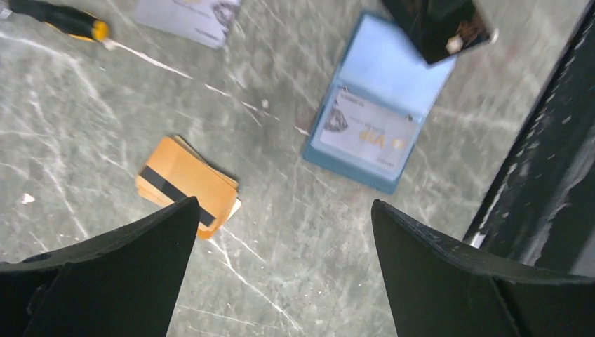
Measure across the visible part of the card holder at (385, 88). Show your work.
True size ≈ 10.0 cm
Edge pixels: (331, 83), (422, 124)
Size in pixels = √((422 - 331)² + (124 - 83)²) = 100 px
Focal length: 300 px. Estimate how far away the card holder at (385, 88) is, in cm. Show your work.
Distance from the camera = focal length × true size / size in pixels = 300 × 10.0 / 100 = 30.0 cm
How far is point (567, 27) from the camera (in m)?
0.310
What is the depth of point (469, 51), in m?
0.308
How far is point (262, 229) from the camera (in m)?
0.319
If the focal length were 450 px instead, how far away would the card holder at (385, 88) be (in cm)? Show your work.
Distance from the camera = focal length × true size / size in pixels = 450 × 10.0 / 100 = 45.0 cm
